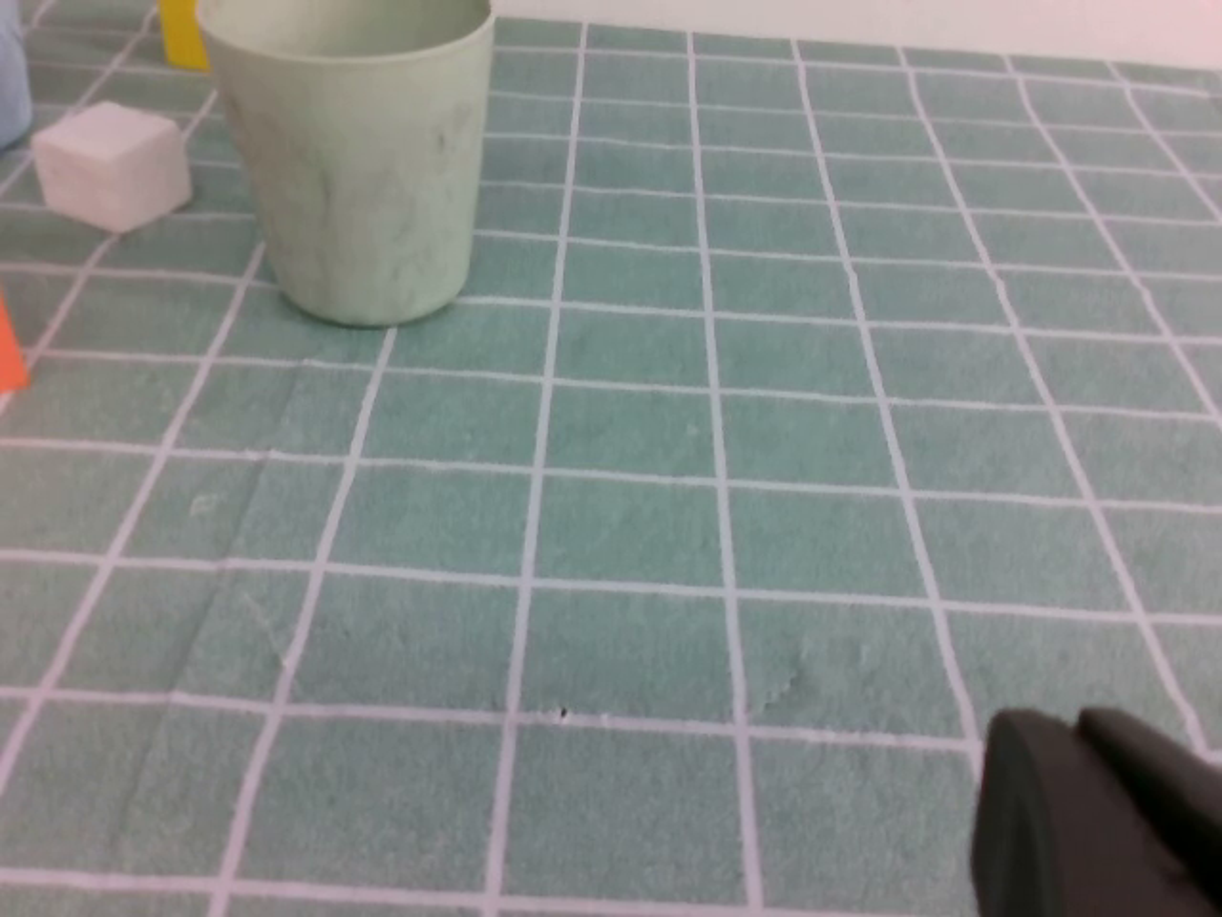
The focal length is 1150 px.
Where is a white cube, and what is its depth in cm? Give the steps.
Pixel: (111, 161)
Endpoints: (42, 191), (184, 144)
Size in pixels = sqrt((184 - 42)**2 + (191 - 144)**2) = 150 px
Actual size ~ 4.9 cm
Depth = focal length * actual size / size in pixels = 1150 * 4.9 / 150 = 37.6 cm
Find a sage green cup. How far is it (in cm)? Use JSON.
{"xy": [354, 100], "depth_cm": 29.5}
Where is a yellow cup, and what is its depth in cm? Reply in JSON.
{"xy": [184, 42], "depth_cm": 49.2}
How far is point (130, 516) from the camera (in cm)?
28.8
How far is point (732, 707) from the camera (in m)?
0.253
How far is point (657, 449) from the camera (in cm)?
32.0
